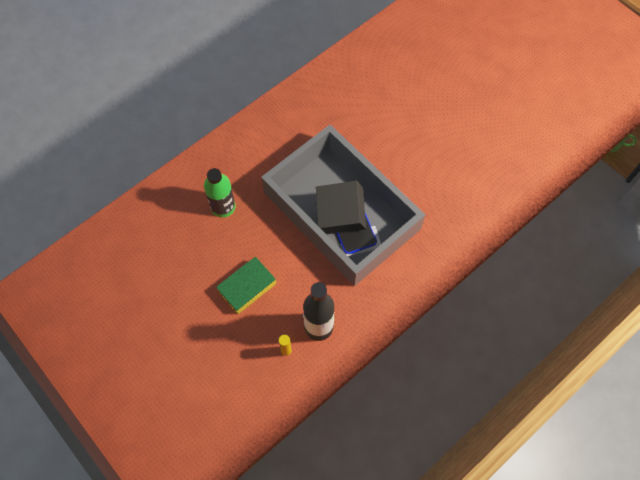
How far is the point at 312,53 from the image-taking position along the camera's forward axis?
2.84m

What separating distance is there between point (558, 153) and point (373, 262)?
531mm

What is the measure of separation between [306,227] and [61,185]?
143.8 cm

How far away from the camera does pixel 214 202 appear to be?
1509mm

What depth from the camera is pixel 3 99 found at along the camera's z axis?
2752 mm

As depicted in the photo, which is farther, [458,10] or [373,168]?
[458,10]

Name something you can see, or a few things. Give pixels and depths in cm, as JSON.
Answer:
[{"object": "sponge", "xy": [246, 285], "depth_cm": 148.2}]

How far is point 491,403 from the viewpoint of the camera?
2287 mm

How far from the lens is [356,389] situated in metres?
2.31

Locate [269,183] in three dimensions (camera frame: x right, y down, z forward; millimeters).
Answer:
(-108, -121, 1526)

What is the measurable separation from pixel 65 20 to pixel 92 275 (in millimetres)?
1780

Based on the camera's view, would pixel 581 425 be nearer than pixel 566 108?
No

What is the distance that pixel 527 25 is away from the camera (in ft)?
5.87

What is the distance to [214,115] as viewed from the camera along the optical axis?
272.3 centimetres

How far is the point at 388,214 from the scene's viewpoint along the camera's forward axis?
1576mm

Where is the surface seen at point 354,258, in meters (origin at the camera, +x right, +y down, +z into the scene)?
(0.075, 0.040, 1.534)

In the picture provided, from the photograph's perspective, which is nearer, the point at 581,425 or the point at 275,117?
the point at 275,117

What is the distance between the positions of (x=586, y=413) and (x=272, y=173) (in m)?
1.40
